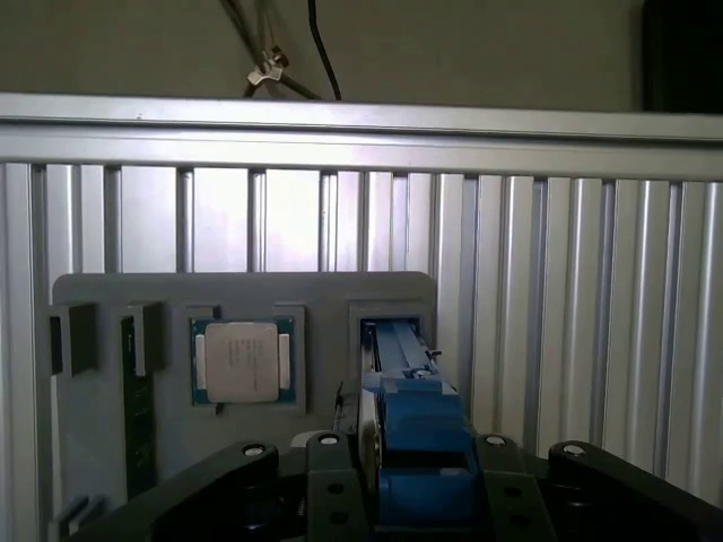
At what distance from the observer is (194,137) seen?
9.65 inches

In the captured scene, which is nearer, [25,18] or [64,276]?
[64,276]

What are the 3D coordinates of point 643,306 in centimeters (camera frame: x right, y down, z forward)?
(16.6, 1.7, 26.1)

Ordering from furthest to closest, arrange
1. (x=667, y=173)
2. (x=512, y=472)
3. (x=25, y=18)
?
1. (x=25, y=18)
2. (x=667, y=173)
3. (x=512, y=472)

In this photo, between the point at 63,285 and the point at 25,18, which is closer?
the point at 63,285

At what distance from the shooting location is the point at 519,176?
254mm

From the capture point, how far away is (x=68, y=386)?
0.239 metres

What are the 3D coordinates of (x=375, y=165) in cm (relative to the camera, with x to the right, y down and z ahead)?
(0.8, -6.2, 24.9)

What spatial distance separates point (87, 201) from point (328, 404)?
0.564 ft

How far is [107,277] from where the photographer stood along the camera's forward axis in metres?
0.236

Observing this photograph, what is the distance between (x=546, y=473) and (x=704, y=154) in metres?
0.243

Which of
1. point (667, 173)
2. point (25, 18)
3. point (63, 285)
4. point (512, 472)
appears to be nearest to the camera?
point (512, 472)

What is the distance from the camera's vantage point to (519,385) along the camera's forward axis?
0.848 ft

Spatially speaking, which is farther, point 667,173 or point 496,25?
point 496,25

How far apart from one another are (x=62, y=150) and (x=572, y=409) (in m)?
0.322

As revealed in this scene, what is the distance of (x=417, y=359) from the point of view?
16.1cm

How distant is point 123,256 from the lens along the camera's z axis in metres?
0.244

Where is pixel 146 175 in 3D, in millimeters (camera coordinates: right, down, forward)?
(-117, -56, 243)

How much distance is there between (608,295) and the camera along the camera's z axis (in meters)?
0.260

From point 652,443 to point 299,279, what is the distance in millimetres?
230

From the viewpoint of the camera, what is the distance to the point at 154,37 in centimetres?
101.5

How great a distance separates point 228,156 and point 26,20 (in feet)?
3.784

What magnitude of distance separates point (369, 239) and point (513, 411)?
0.130 metres
